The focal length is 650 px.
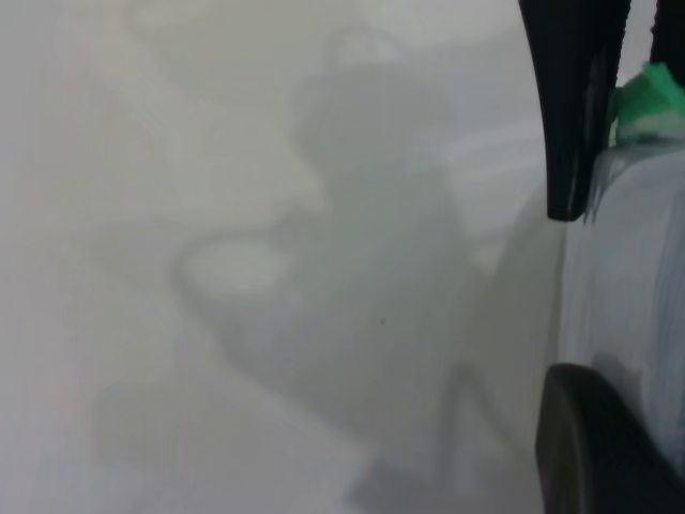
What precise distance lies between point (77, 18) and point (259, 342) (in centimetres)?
23.8

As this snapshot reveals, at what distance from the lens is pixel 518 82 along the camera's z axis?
39.0 centimetres

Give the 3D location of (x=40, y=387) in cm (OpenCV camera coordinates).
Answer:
(-12.6, 5.0, 26.9)

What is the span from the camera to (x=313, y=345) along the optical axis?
0.288 m

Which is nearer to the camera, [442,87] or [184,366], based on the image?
[184,366]

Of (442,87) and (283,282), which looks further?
(442,87)

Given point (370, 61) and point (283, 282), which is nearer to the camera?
point (283, 282)

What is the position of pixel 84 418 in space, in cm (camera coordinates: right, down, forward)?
(-10.6, 6.1, 26.4)

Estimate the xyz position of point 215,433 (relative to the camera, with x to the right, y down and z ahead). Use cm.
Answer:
(-5.4, 6.8, 26.5)

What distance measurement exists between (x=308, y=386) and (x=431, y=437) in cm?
5.5

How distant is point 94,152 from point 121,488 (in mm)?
172

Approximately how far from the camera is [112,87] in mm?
362

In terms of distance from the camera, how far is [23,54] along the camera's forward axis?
1.212 feet

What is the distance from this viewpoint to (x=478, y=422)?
0.901 feet

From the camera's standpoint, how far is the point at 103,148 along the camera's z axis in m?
0.338

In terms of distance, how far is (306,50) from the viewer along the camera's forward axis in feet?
1.280

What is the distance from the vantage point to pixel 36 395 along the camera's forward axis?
0.875 ft

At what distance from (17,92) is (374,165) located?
194mm

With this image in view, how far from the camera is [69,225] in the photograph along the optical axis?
31.1 centimetres

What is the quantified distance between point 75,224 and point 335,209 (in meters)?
0.124

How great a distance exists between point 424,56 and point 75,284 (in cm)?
23.7
